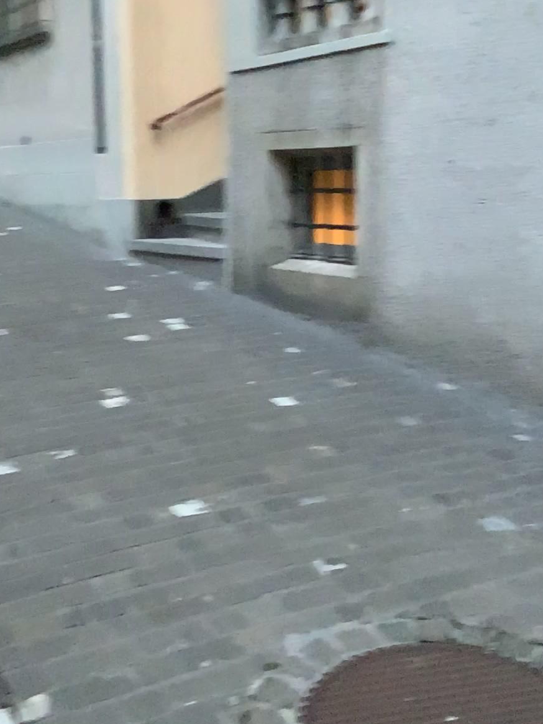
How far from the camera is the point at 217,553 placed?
9.80ft

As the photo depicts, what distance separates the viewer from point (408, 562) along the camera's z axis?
2.98 m

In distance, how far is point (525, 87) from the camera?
167 inches

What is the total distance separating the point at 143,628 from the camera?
2.58 meters

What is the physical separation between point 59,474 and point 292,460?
2.77ft

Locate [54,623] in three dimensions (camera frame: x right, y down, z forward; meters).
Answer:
(-0.56, 0.67, 2.59)

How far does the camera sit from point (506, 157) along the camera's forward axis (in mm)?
4367

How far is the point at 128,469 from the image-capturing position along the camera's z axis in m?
3.56

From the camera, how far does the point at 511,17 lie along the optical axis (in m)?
4.26

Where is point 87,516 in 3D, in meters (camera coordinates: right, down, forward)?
(-0.59, 0.49, 3.20)

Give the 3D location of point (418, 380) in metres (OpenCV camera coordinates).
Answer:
(0.69, 0.09, 4.65)

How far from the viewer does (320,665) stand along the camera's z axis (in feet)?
8.05

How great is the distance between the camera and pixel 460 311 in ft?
15.5
